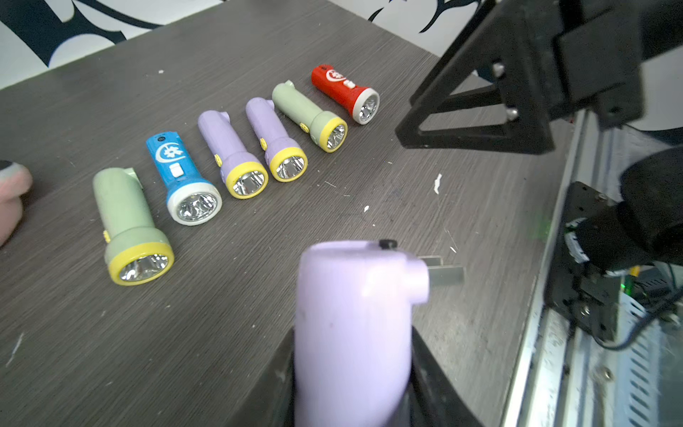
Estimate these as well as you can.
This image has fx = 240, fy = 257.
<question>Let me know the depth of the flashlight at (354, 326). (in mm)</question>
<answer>I'd say 64mm.</answer>
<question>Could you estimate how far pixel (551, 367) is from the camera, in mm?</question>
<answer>242mm.</answer>
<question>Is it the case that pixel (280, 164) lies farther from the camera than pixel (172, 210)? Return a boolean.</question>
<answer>true</answer>
